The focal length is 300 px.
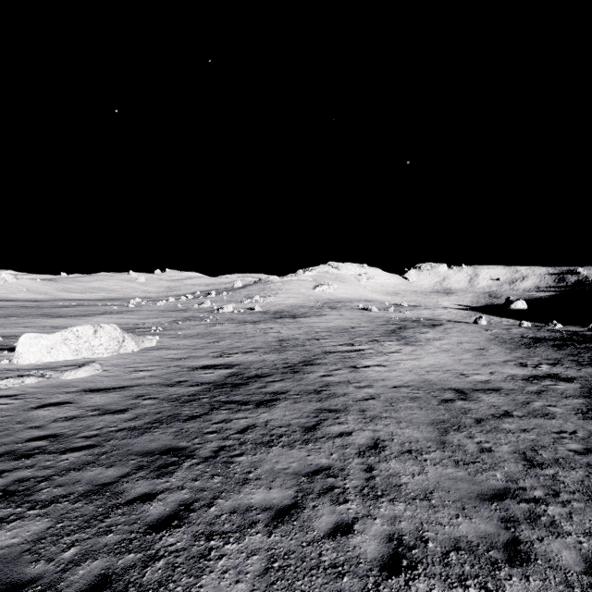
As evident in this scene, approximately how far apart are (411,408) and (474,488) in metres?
5.23

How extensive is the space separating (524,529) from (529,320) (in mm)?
64487

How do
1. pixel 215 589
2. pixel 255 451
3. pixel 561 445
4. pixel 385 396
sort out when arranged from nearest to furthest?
pixel 215 589
pixel 255 451
pixel 561 445
pixel 385 396

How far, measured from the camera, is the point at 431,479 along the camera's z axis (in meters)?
7.23

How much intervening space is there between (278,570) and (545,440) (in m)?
9.52

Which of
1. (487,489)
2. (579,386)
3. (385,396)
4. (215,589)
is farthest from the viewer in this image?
(579,386)

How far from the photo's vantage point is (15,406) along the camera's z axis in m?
11.3

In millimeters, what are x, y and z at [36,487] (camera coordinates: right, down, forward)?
(-5773, 4250, 6586)

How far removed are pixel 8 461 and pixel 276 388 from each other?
9335 mm

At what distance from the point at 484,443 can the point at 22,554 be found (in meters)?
11.2

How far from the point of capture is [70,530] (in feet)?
17.6

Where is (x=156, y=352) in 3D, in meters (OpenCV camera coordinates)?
(-10.35, 4.23, 22.02)

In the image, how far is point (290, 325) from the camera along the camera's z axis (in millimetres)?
38375

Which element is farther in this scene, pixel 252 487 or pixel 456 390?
pixel 456 390

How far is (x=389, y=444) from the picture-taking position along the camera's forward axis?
8.98 meters

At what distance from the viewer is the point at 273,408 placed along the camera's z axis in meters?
11.7

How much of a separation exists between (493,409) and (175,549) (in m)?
12.4

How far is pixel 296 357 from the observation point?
2134 cm

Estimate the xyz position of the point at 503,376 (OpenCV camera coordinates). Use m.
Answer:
(12.18, 4.69, 17.36)

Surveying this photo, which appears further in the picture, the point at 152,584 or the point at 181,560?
the point at 181,560

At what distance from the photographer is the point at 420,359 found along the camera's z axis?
21484 millimetres

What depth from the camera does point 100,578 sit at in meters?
4.43

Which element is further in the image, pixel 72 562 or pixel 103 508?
pixel 103 508
